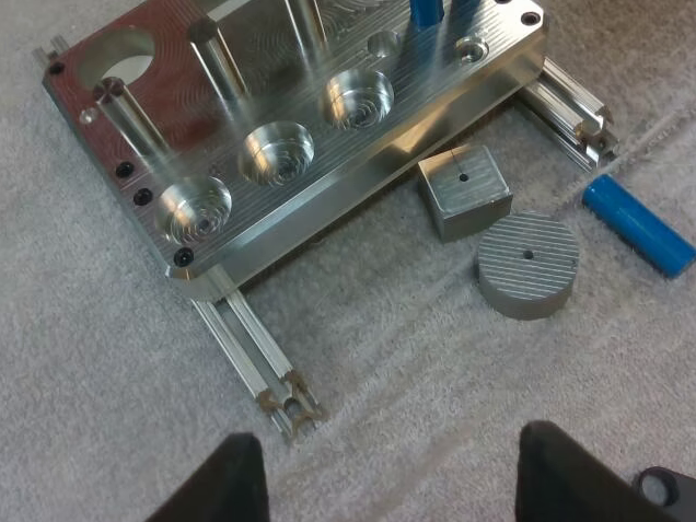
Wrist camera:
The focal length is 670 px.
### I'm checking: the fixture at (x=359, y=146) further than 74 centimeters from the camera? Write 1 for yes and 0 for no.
0

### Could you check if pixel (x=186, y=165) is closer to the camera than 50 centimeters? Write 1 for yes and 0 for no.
1

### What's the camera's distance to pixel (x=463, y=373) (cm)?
34.0 centimeters

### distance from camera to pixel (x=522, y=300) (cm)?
32.6 centimeters

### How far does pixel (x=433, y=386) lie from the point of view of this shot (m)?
0.340 meters

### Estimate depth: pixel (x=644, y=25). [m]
0.417 meters

